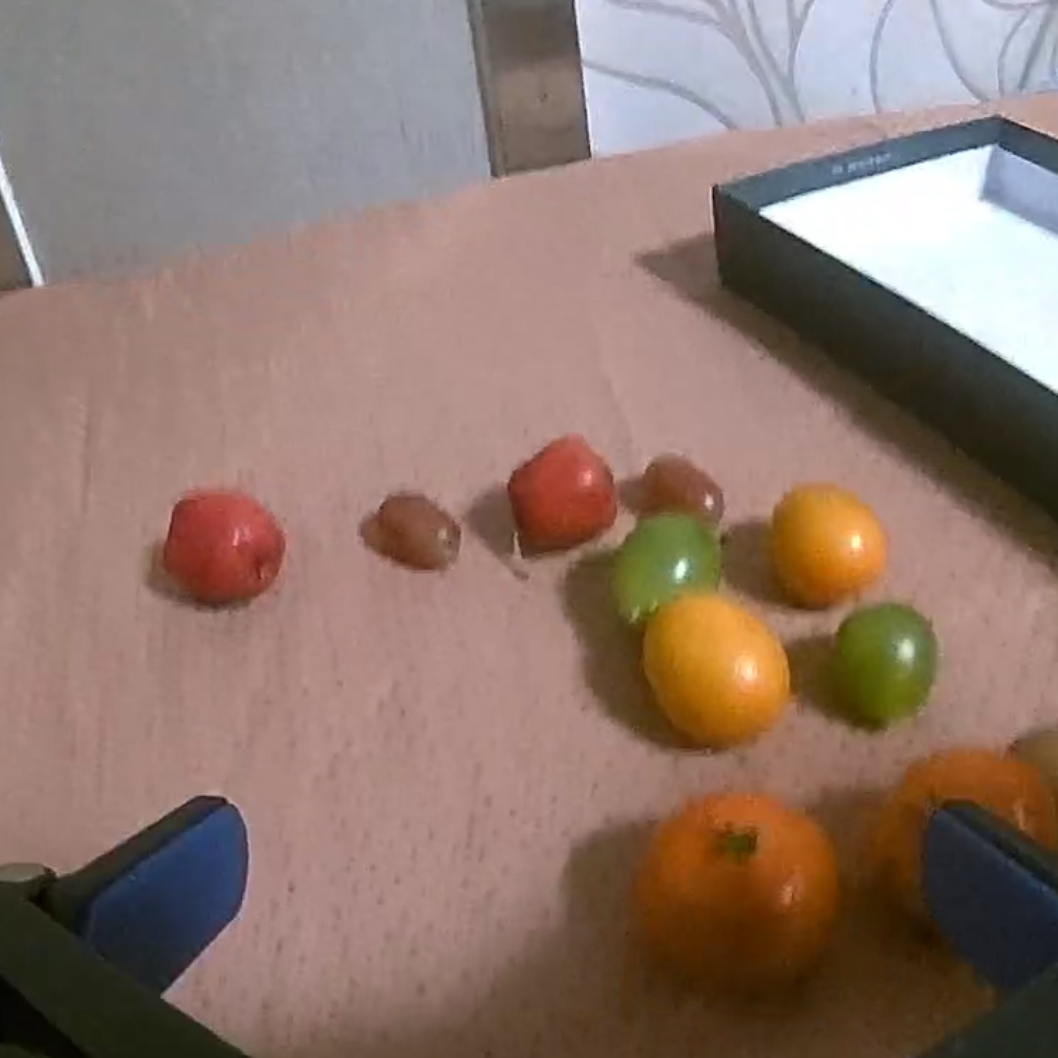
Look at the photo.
From the image, the width of the orange at pixel (717,668) is estimated at 3.1 cm.
The orange at pixel (717,668) sits 23.9 cm from the camera.
